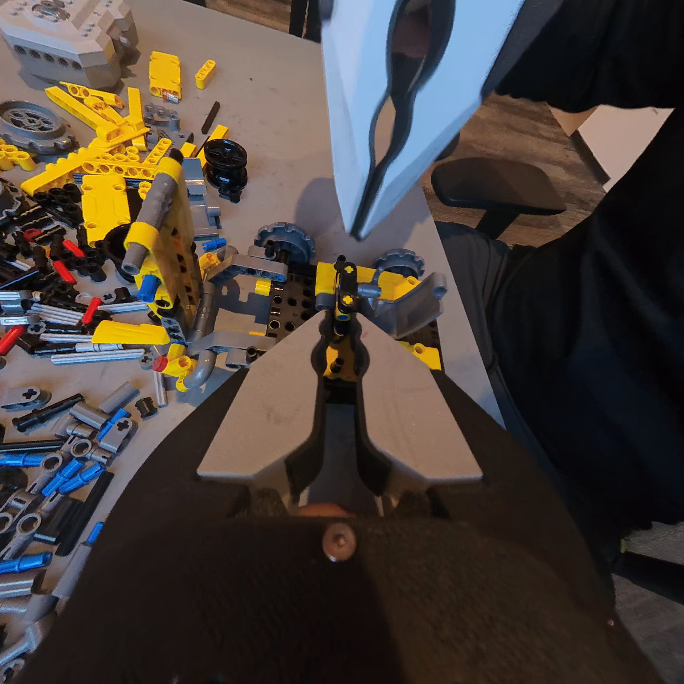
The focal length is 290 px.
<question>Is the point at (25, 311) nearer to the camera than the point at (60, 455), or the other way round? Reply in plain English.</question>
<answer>The nearer one is the point at (60, 455).</answer>
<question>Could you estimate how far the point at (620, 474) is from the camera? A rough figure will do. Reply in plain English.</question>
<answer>Looks like 10 inches.</answer>
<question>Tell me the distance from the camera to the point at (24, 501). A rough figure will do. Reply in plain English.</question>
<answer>The depth is 5 inches.</answer>
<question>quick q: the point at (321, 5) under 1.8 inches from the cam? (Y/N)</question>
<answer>N</answer>
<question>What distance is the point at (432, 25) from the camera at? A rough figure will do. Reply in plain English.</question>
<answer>Roughly 4 inches from the viewpoint.</answer>
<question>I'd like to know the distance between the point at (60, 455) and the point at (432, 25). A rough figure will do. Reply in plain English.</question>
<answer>They're about 9 inches apart.</answer>
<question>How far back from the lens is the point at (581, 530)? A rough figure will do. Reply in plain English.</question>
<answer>It's about 11 inches away.</answer>
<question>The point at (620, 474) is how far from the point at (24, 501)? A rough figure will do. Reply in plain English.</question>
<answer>Approximately 16 inches.</answer>
